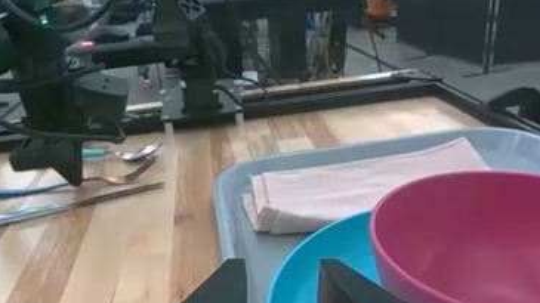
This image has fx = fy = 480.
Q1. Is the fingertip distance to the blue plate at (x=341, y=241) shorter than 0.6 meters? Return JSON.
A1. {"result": true}

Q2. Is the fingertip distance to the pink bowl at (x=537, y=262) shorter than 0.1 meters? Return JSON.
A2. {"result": false}

